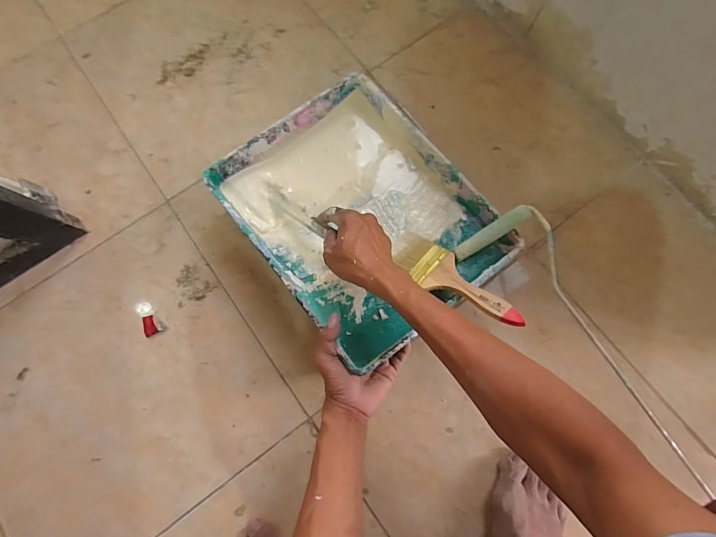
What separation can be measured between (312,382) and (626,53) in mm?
628

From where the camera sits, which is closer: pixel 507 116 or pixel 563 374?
pixel 563 374

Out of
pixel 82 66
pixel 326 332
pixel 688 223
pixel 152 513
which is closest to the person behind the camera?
pixel 326 332

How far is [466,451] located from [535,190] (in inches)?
15.47

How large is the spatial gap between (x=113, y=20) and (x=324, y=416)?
764 millimetres

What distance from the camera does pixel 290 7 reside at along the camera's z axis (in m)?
0.647

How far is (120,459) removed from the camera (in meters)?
0.492

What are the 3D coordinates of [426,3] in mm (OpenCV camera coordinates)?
(119, -464, 639)

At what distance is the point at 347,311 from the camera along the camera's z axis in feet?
1.552

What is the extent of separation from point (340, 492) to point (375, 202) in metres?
0.359

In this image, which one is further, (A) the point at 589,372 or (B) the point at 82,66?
(B) the point at 82,66

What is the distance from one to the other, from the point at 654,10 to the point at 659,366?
455 mm

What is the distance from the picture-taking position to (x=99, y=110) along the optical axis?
0.611 m

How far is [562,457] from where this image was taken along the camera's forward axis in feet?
0.867

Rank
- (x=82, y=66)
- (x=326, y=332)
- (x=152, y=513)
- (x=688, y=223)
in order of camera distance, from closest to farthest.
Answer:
(x=326, y=332) → (x=152, y=513) → (x=688, y=223) → (x=82, y=66)

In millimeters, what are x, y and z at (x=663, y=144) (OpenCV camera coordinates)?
(441, -179, 528)

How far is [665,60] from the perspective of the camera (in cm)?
46.9

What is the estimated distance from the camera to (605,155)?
0.568 metres

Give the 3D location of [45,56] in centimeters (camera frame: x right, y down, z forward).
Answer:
(-54.4, -36.8, 63.6)

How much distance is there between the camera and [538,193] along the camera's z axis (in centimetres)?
56.0

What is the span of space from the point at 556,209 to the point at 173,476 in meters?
0.661

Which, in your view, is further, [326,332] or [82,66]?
[82,66]

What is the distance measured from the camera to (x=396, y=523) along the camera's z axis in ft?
1.536
